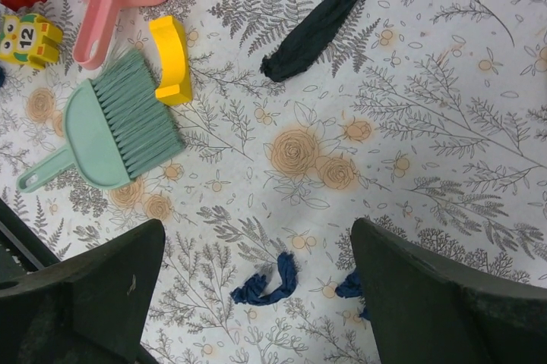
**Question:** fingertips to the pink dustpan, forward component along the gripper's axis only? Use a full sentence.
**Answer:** The along-axis distance from the fingertips to the pink dustpan works out to 23.0 centimetres.

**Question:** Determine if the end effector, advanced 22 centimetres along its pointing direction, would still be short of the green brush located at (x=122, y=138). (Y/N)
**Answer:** N

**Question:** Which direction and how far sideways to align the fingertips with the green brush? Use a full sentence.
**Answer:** In the left-right direction, the green brush is displaced from the claw by 13.5 centimetres left.

